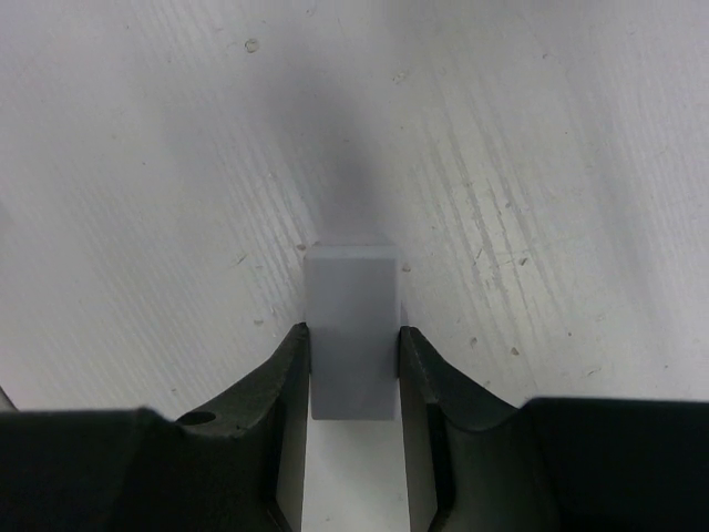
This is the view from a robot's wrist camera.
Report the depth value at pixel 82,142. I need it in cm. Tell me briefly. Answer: It's 13.8 cm away.
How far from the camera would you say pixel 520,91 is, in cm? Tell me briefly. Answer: 12.8 cm from the camera.
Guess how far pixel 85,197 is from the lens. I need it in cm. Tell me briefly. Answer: Maybe 14.3 cm.
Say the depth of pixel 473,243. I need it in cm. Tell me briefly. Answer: The camera is 14.1 cm from pixel 473,243.
